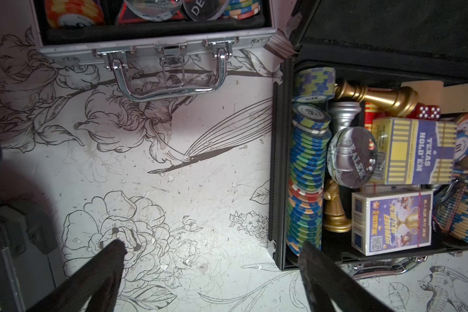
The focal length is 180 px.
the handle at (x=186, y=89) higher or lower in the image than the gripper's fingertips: higher
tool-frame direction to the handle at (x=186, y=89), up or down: up
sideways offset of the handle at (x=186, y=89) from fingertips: left: 2.6cm
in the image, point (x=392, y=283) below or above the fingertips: below
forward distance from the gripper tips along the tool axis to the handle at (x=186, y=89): 12.3cm
